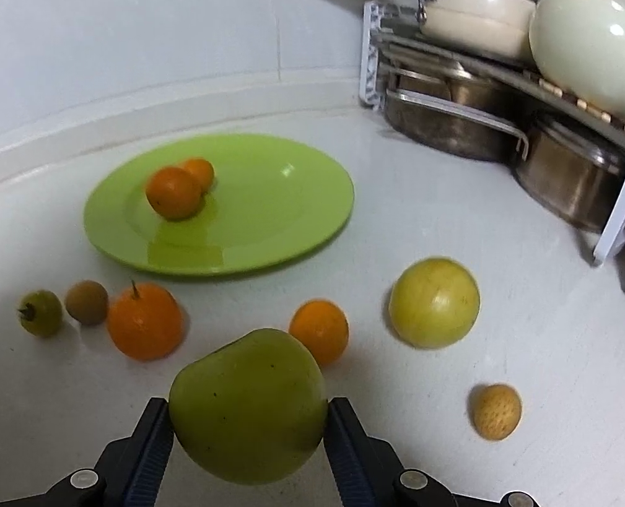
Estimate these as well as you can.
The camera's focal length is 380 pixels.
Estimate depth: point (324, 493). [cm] ~14.2 cm
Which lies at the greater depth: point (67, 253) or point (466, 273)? point (67, 253)
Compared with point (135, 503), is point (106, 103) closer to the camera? no
